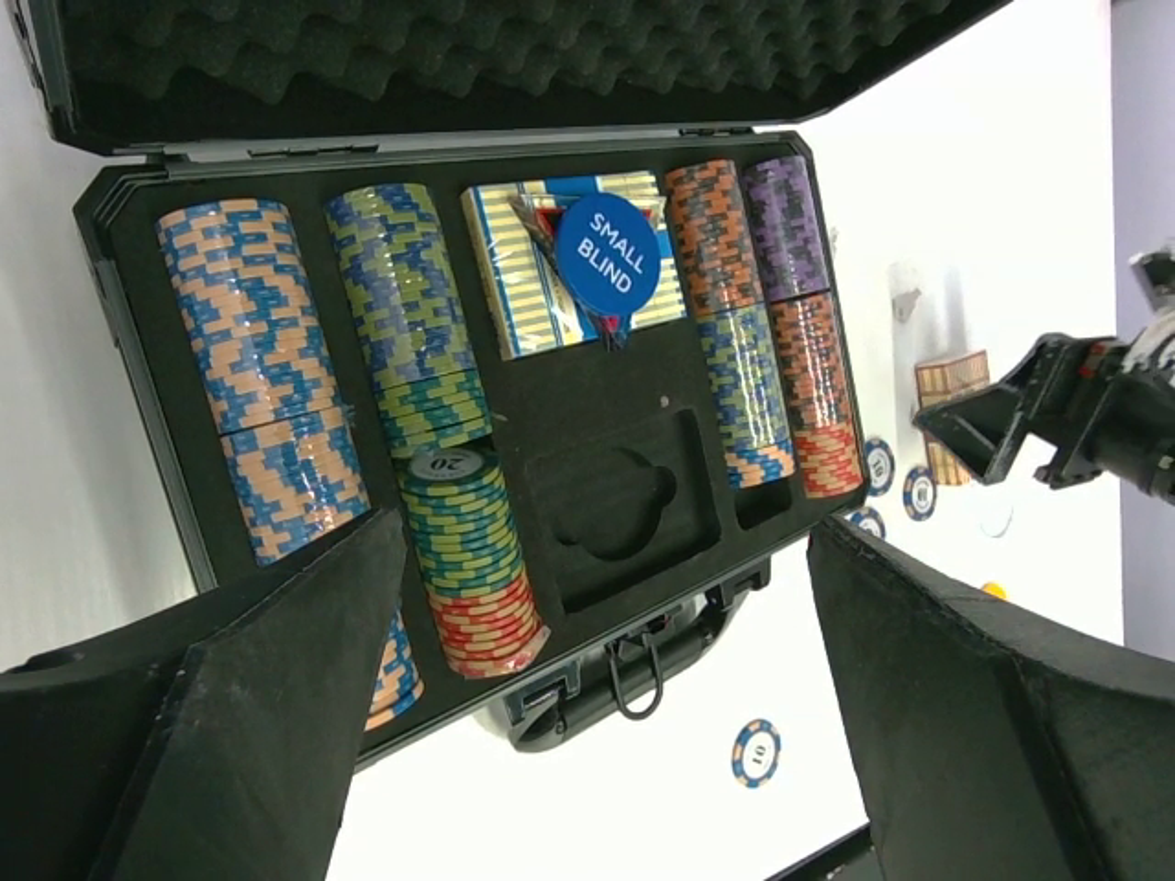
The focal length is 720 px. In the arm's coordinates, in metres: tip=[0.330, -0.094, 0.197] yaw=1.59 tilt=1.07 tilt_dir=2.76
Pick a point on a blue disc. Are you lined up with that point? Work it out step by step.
Blue disc: pixel (606, 239)
Spot straight below the gripper: (359, 514)
Gap right in the image: about 0.072 m
Gap up in the image: about 0.108 m
Image right, in the arm's axes = (cos(yaw), sin(yaw)) = (cos(1.59), sin(1.59)) = (-0.019, 1.000)
Image up, in the arm's axes = (-sin(yaw), cos(yaw)) = (-1.000, -0.019)
Move = gap right * image right + gap up * image up = 0.072 * (-0.019, 1.000) + 0.108 * (-1.000, -0.019) = (-0.109, 0.070) m
New position = tip + move = (0.330, -0.094) + (-0.109, 0.070) = (0.221, -0.024) m
Length of the move = sqrt((-0.109)^2 + 0.070^2) = 0.130 m
Lined up (within 0.02 m)? 0.130 >= 0.02, so no
